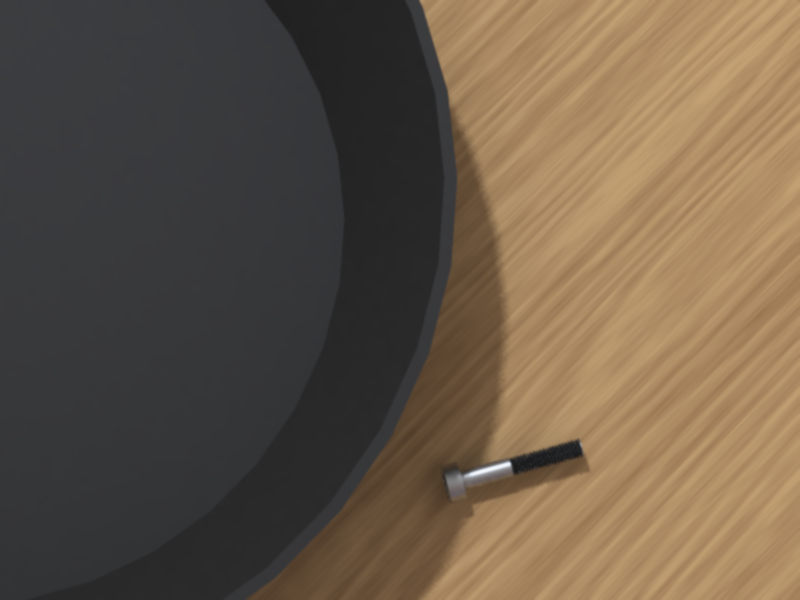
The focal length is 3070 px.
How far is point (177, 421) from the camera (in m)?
0.740
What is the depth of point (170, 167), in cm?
75.2
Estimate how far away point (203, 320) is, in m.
0.744
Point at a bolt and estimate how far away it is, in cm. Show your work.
Pixel: (504, 468)
Opposite edges: (444, 485), (582, 447)
Size in pixels = sqrt((582 - 444)^2 + (485 - 447)^2) = 143 px
Physical size: about 3.5 cm
Depth = focal length * physical size / size in pixels = 3070 * 3.5 / 143 = 75.1 cm
